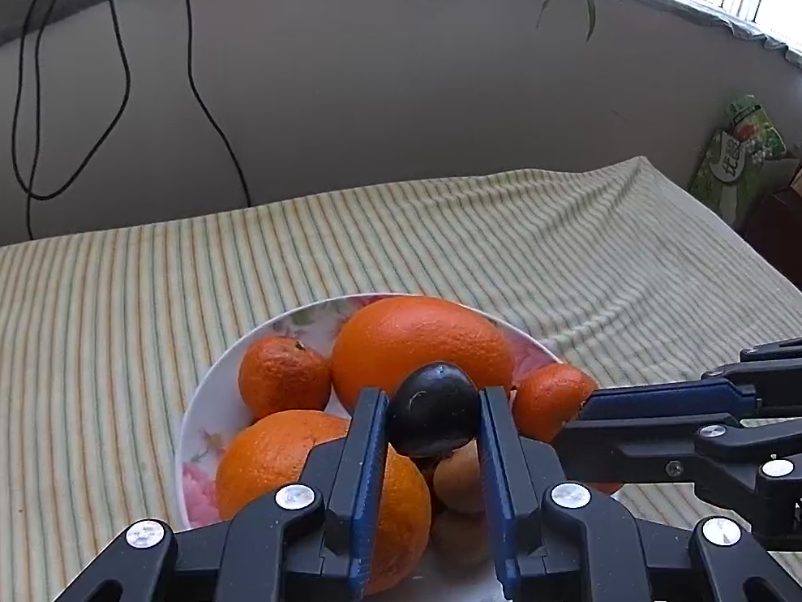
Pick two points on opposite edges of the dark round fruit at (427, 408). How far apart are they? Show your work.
Physical span ≈ 2.1 cm
Edge pixels: (406, 377), (456, 449)
Span in the image = √((456 - 406)² + (449 - 377)²) = 88 px
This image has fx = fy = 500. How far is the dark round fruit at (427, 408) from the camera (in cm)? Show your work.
Depth = focal length · physical span / span in the image = 500 · 2.1 / 88 = 11.9 cm
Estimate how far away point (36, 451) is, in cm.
17.1
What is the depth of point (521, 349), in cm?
23.7
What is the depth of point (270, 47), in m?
0.400
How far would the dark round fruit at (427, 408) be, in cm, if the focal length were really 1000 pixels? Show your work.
Depth = focal length · physical span / span in the image = 1000 · 2.1 / 88 = 23.9 cm
